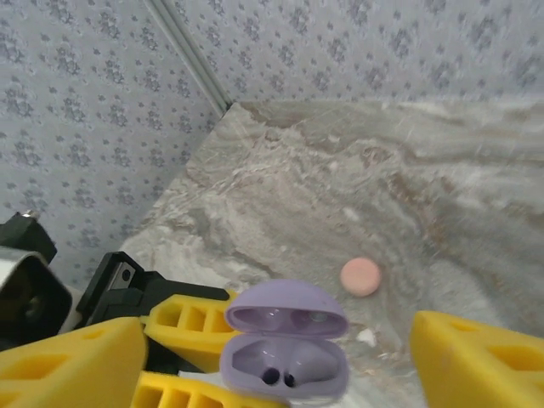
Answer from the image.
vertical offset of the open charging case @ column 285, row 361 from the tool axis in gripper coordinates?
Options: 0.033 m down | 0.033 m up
0.033 m down

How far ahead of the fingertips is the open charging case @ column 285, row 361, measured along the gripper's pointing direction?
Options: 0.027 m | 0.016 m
0.016 m

